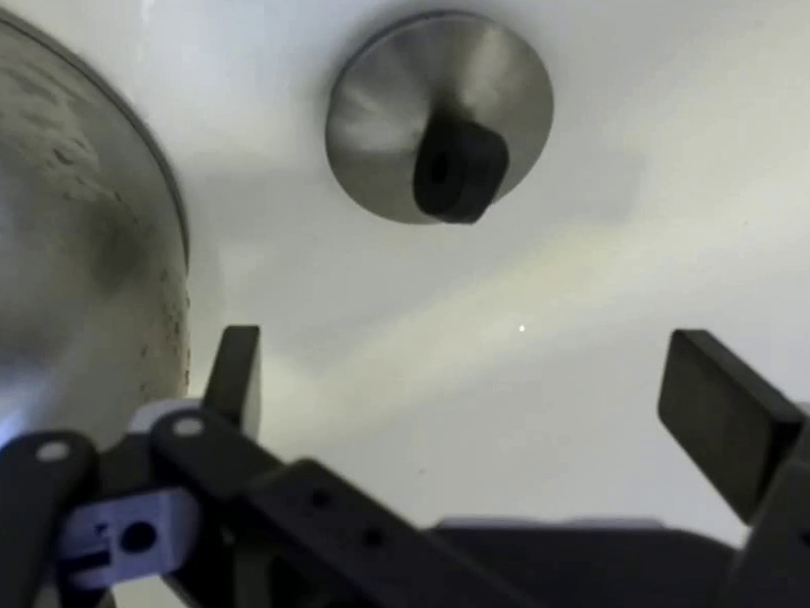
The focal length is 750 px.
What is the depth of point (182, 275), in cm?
24.6
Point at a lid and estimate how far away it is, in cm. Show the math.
Position in the image: (388, 115)
Edge pixels: (325, 117), (552, 117)
Size in pixels = 552 − 325 = 227 px
Real size ≈ 7.4 cm
Depth = focal length × real size / size in pixels = 750 × 7.4 / 227 = 24.4 cm
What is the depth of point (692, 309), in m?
0.319
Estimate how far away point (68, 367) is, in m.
0.177
